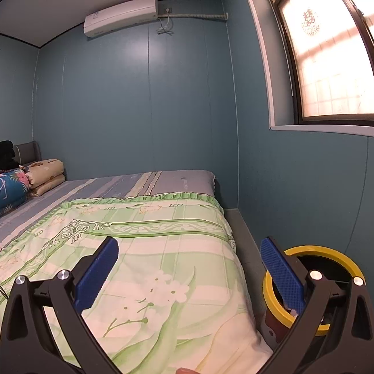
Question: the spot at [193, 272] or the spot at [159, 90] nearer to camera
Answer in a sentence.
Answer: The spot at [193, 272] is nearer.

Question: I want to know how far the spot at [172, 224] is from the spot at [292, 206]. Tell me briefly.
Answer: About 0.5 m.

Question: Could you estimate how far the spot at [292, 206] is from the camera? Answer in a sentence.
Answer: I'd say 0.7 m.

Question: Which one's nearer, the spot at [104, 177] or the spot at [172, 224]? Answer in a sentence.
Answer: The nearer one is the spot at [172, 224].

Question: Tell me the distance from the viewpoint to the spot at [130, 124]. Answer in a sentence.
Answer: That's 1.7 m.

